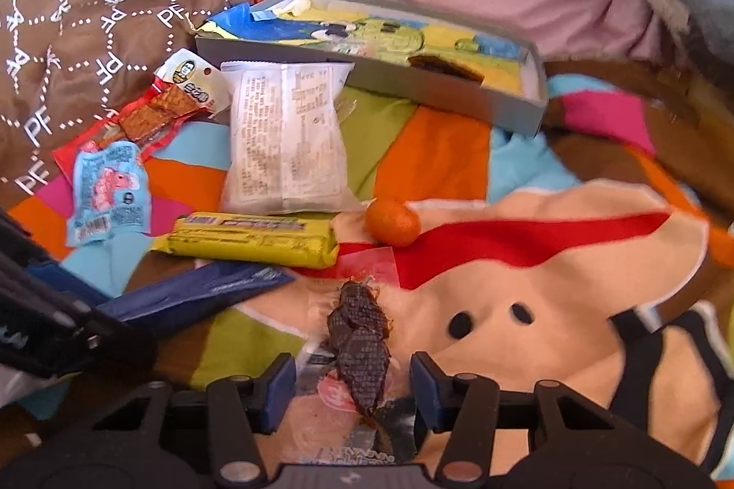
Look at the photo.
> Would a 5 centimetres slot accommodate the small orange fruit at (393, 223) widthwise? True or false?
True
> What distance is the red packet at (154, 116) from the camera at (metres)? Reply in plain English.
From where the picture was taken, the red packet at (154, 116) is about 0.273 metres away.
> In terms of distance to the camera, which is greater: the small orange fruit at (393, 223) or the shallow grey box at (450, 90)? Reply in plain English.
Of the small orange fruit at (393, 223) and the shallow grey box at (450, 90), the more distant from the viewpoint is the shallow grey box.
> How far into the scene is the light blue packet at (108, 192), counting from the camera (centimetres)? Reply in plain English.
Measured from the camera, the light blue packet at (108, 192) is 22.3 centimetres away.
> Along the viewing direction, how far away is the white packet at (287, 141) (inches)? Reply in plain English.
The camera sees the white packet at (287, 141) at a depth of 9.6 inches.
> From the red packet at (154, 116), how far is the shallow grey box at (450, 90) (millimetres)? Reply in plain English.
As the crow flies, the red packet at (154, 116) to the shallow grey box at (450, 90) is 250 millimetres.
